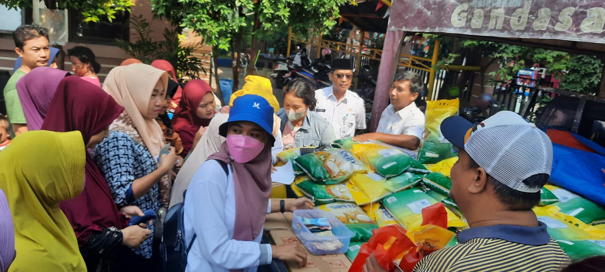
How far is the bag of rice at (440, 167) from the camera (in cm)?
286.9
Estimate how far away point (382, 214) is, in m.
2.59
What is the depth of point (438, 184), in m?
2.66
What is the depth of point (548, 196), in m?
2.55
